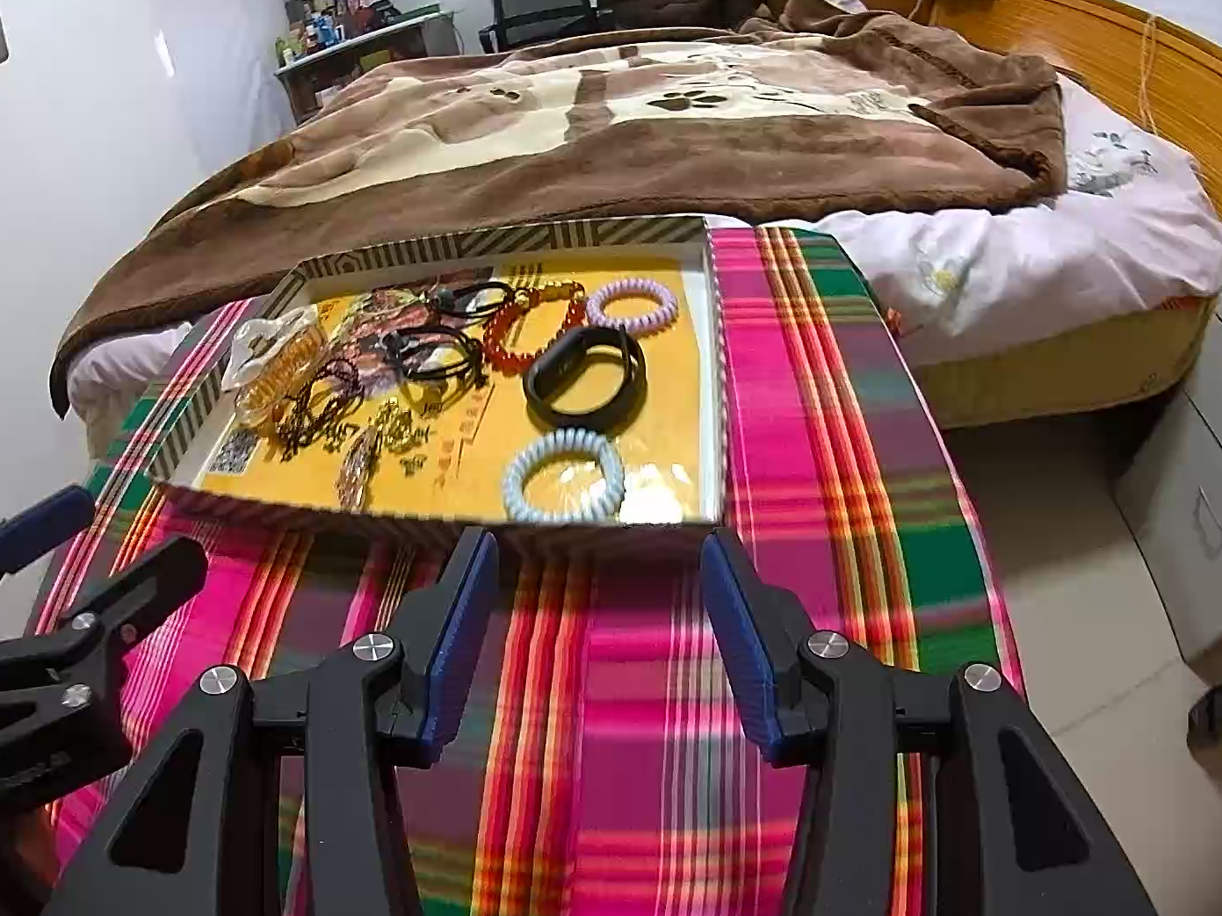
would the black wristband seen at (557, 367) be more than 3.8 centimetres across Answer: yep
